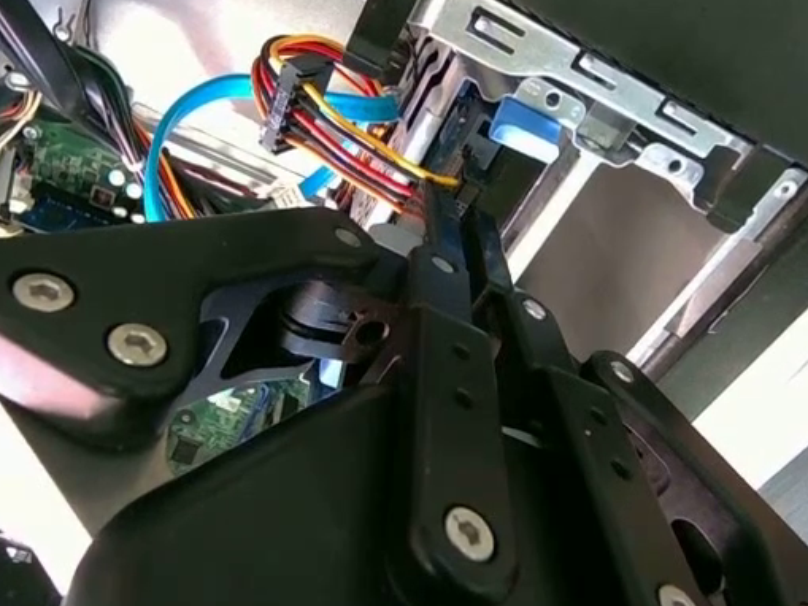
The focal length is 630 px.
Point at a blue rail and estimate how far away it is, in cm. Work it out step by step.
Location: (523, 130)
Opposite edges: (494, 115), (558, 146)
Size in pixels = √((558 − 494)² + (146 − 115)²) = 71 px
Real size ≈ 1.7 cm
Depth = focal length × real size / size in pixels = 630 × 1.7 / 71 = 15.1 cm
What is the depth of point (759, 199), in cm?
14.6
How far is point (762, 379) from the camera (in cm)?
40.0
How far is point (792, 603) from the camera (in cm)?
7.9
